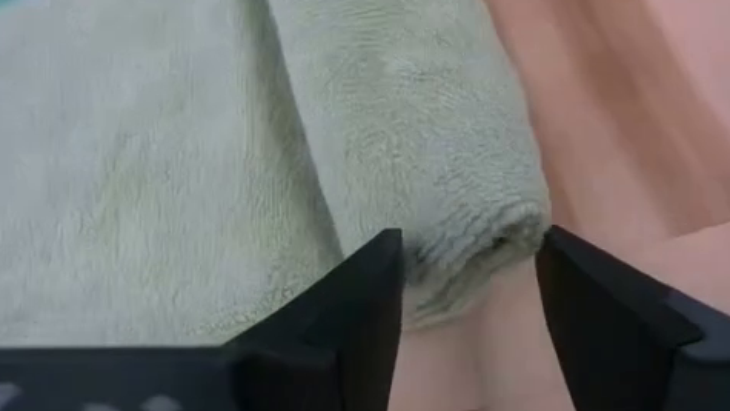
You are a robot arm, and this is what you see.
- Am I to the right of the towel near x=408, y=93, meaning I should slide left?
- Yes
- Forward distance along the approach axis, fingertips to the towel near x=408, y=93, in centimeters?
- 4 cm
